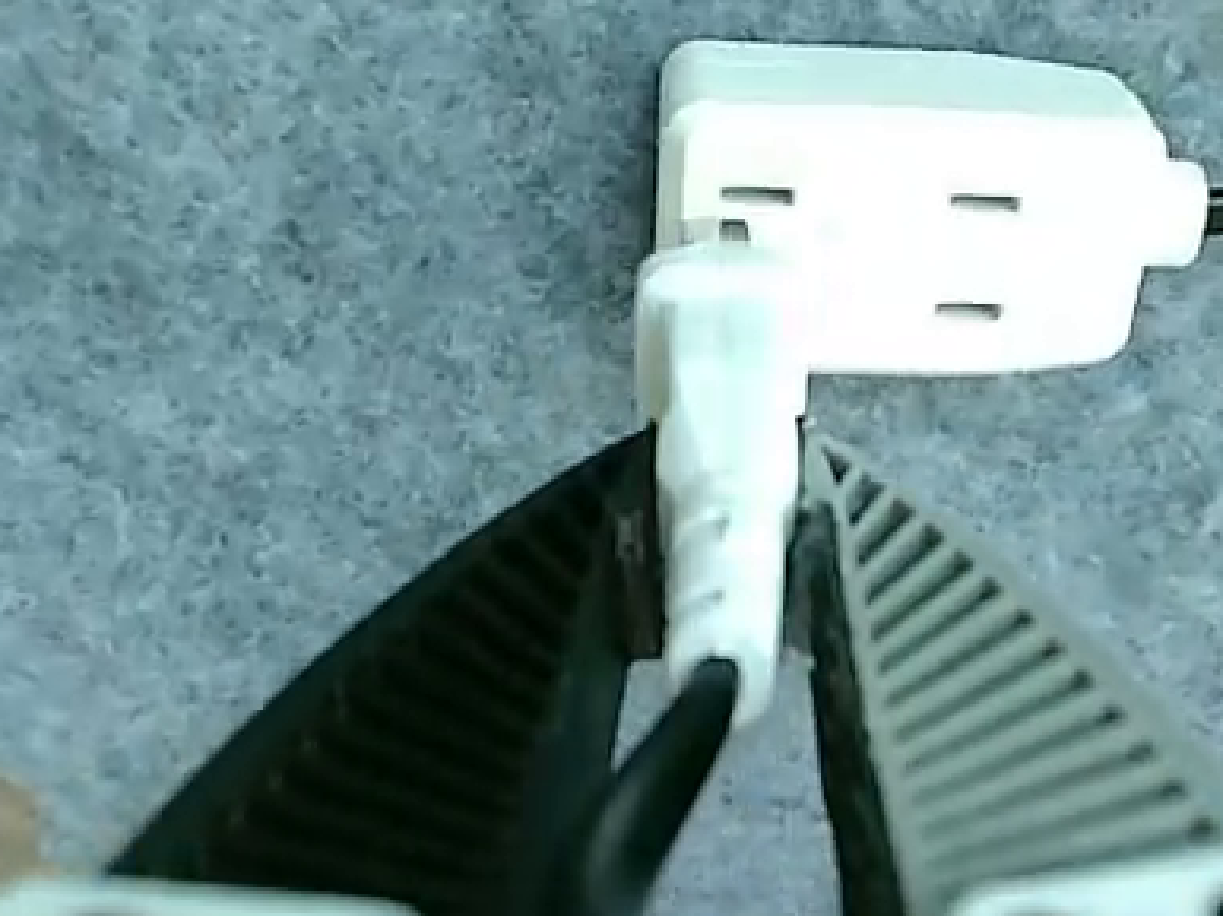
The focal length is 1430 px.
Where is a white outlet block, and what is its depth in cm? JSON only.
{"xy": [945, 201], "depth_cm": 13.7}
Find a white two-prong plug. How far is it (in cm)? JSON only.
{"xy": [720, 419], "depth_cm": 12.0}
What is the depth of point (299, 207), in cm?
15.3
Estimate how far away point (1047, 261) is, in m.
0.14
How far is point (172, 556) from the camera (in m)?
0.17
